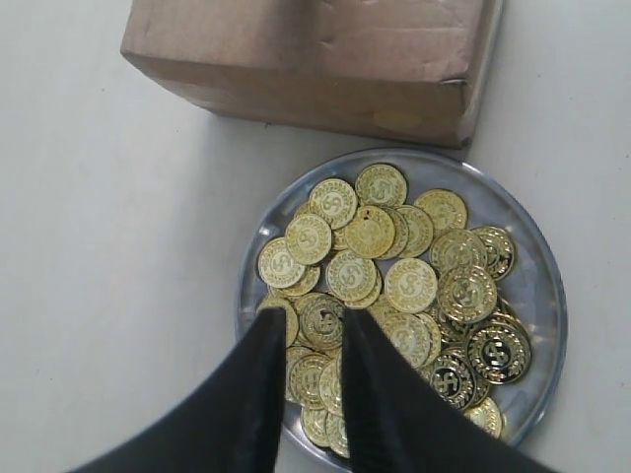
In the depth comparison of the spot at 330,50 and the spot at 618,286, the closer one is the spot at 330,50.
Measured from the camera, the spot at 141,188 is 40 centimetres away.
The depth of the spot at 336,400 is 30 centimetres.
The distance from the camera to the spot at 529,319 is 28 centimetres.
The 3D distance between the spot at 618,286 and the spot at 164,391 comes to 31 centimetres.
